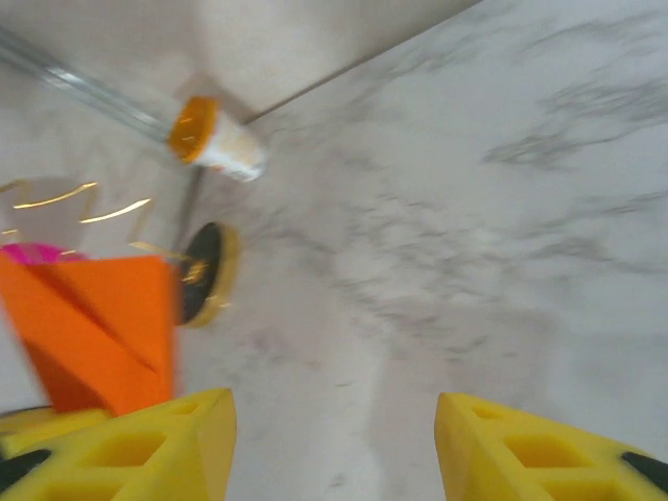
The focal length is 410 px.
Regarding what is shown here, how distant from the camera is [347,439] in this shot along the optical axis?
0.322m

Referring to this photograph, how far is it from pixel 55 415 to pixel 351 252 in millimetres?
258

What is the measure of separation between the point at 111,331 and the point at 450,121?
300mm

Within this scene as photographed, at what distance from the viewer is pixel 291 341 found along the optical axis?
0.410m

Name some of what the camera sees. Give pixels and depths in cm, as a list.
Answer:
- paper (99, 329): 19.9 cm

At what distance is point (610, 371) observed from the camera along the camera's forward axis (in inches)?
8.42

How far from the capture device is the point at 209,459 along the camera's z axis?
0.077m

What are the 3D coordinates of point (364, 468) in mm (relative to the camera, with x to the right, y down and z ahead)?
(23, 158, 302)

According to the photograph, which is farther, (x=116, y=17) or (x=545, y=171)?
(x=116, y=17)

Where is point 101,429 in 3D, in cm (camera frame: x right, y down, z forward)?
(-4.0, 3.1, 7.1)

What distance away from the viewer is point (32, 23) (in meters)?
0.561

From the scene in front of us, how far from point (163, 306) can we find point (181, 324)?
1.271ft

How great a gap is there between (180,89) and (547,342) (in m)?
0.622

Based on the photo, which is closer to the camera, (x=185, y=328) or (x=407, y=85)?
(x=407, y=85)

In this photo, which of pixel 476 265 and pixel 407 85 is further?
pixel 407 85

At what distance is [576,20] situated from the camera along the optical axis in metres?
0.295

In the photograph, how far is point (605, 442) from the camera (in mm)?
67

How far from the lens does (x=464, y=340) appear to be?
27.8cm
